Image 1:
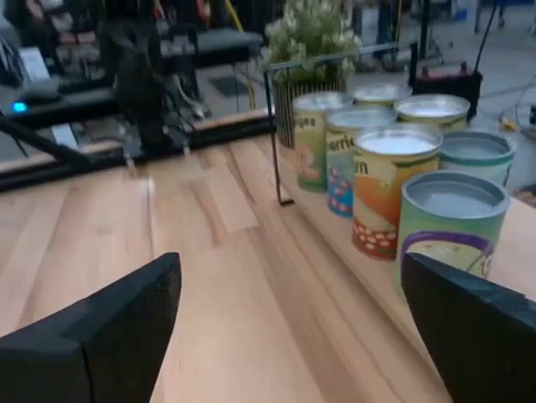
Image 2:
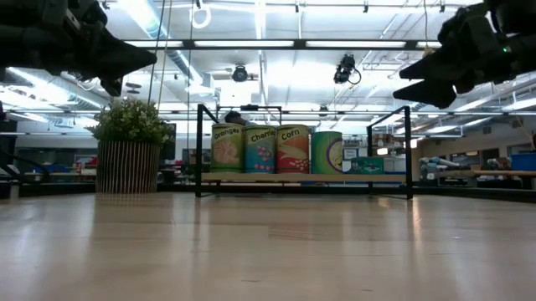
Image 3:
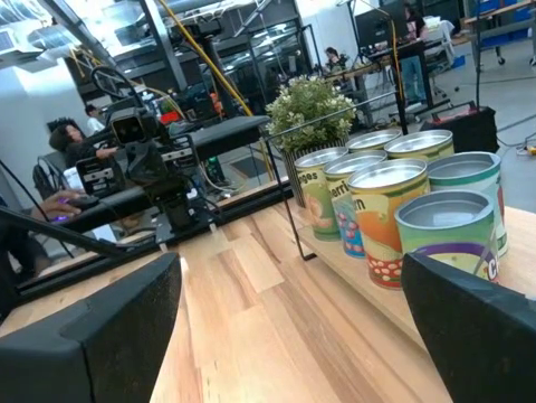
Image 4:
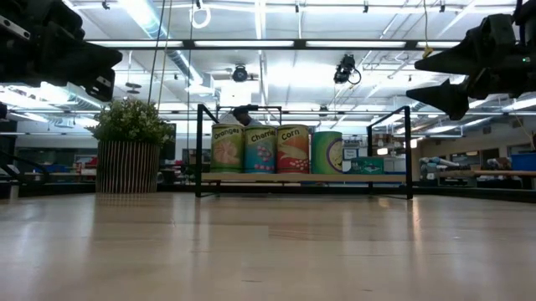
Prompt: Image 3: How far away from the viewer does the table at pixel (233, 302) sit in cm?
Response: 47.2 cm

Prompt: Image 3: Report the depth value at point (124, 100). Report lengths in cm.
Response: 61.5 cm

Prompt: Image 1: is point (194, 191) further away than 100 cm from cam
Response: nope

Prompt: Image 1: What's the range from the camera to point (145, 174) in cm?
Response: 64.9 cm

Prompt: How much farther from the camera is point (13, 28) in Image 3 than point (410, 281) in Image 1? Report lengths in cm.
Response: 391.6 cm

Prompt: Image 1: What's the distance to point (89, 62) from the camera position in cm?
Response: 45.8 cm

